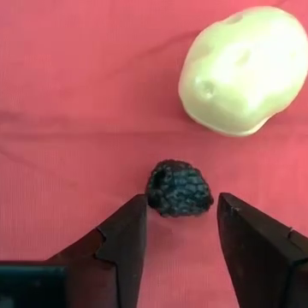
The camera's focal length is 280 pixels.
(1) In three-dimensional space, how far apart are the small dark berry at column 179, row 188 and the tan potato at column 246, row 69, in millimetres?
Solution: 49 millimetres
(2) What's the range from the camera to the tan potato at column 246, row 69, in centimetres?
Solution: 9.6 centimetres
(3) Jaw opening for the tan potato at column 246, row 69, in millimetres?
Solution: 52 millimetres
